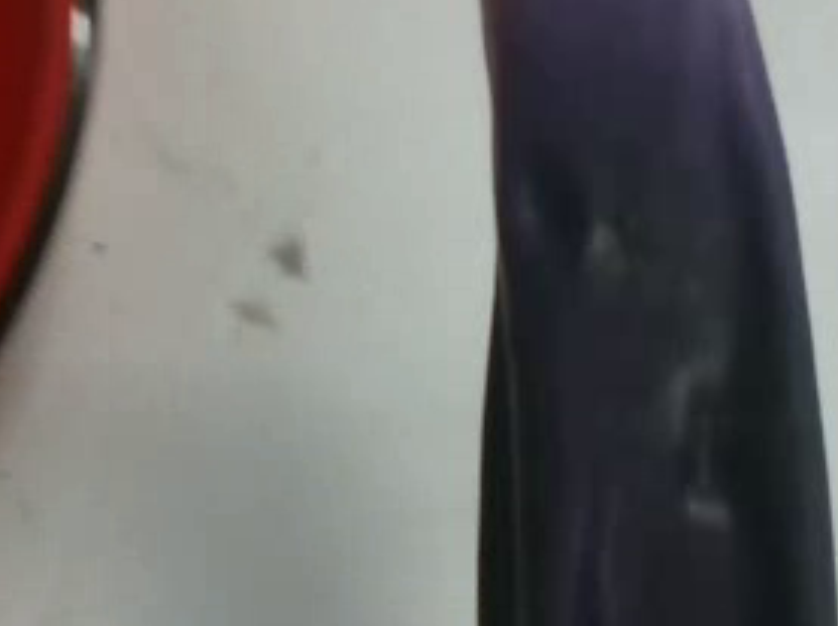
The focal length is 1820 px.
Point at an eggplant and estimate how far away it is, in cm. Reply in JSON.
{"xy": [651, 494], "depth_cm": 14.7}
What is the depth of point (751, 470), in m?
0.147
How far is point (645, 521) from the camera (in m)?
0.148
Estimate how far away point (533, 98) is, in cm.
15.0
